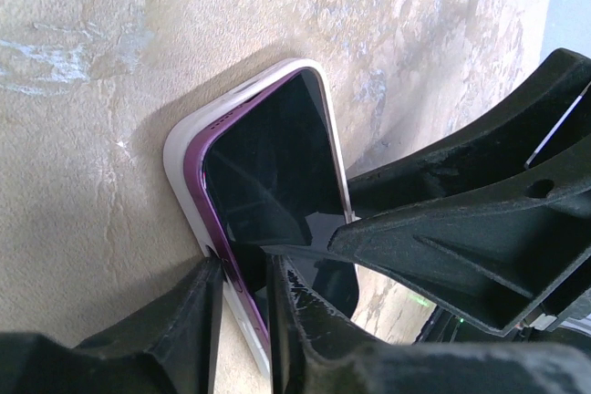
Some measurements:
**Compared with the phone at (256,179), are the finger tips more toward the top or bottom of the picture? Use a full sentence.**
The finger tips are nearer the bottom of the picture than the phone at (256,179).

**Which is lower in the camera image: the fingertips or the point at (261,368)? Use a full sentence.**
The point at (261,368) is lower in the camera image.

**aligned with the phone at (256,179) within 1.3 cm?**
no

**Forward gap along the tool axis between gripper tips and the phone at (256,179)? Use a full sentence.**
The gripper's remaining advance to be level with the phone at (256,179) is 1.7 cm.

